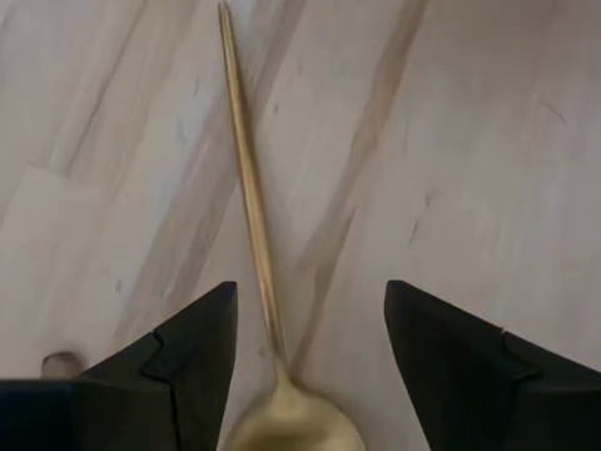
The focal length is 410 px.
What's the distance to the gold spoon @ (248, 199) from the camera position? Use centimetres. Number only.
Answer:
15.7
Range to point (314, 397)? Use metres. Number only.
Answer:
0.142
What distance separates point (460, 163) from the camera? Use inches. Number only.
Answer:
6.1
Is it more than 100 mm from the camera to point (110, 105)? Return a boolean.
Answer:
true
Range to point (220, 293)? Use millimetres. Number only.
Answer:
95
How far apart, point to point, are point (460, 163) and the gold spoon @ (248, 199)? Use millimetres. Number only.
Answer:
80
